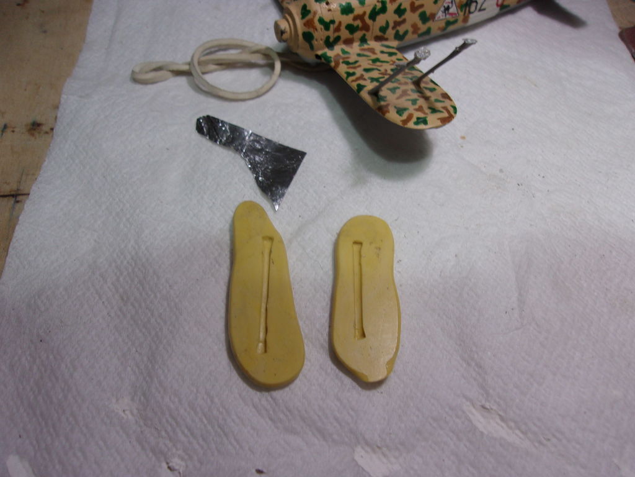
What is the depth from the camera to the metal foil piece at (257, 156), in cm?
17.7
